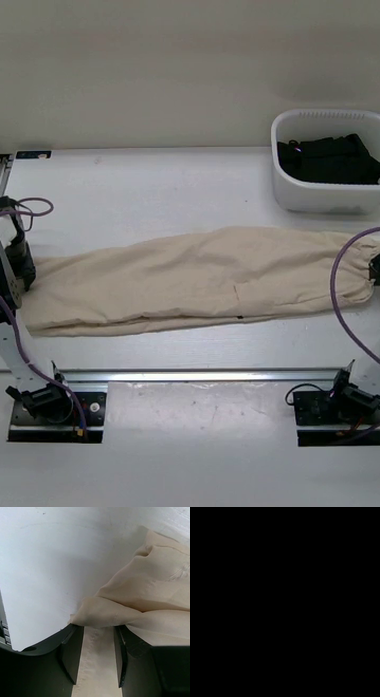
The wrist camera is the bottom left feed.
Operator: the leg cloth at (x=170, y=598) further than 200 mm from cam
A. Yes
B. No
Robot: B
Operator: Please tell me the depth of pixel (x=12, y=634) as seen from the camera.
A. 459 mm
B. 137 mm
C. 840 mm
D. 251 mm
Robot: D
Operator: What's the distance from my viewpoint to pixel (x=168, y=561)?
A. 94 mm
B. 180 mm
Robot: A
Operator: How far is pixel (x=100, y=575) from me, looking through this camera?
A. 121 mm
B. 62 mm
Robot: A
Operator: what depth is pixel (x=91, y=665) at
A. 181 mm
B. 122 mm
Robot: A
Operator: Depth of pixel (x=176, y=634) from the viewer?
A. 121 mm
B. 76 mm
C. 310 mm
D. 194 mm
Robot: A
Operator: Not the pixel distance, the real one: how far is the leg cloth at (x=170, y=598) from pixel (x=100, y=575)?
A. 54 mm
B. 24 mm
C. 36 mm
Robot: A
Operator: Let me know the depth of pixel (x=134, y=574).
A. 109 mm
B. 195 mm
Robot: A
